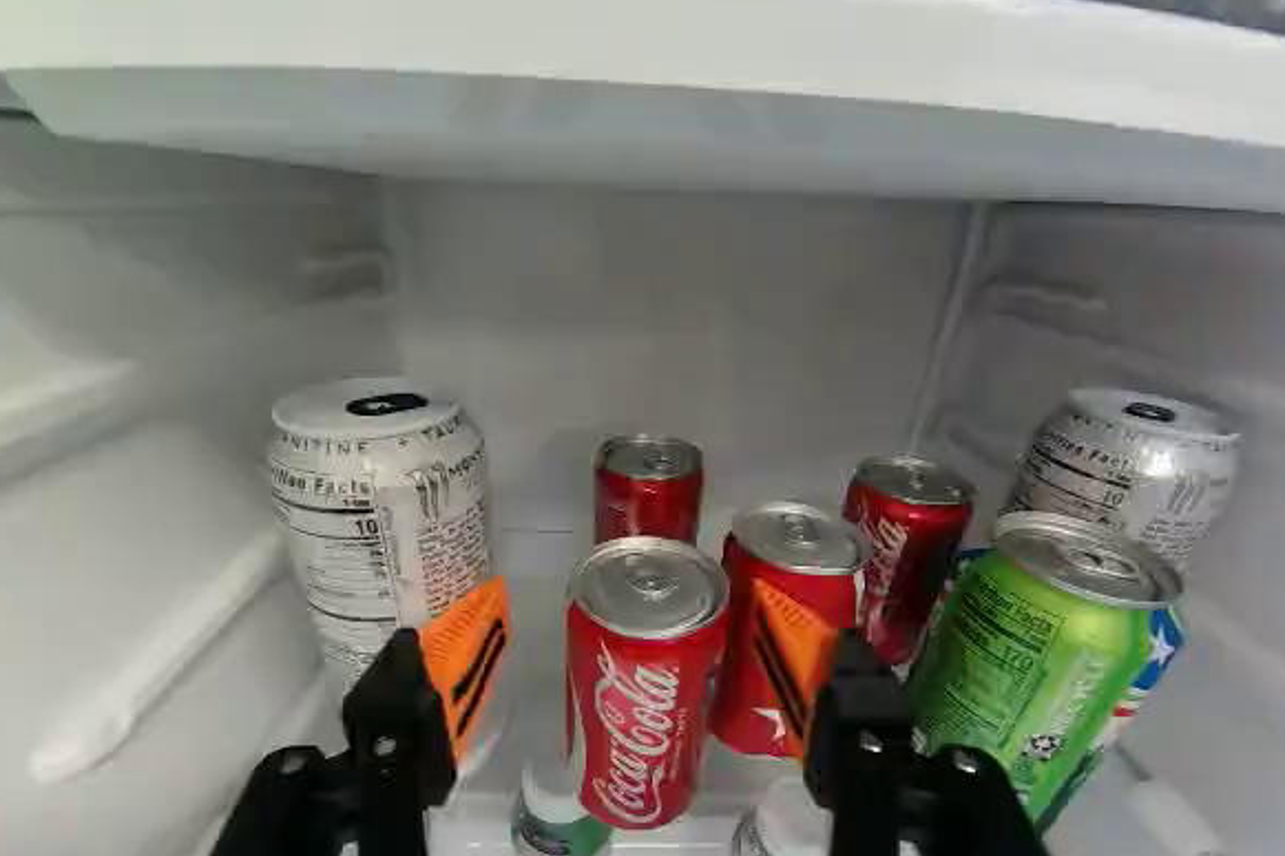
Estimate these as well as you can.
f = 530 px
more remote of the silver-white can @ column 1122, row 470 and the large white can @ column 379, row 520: silver-white can
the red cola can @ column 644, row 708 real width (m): 0.049
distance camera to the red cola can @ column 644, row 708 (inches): 6.7
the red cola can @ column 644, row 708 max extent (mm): 110
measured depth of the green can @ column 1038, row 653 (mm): 163
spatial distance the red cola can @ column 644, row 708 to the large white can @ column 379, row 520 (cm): 10.0
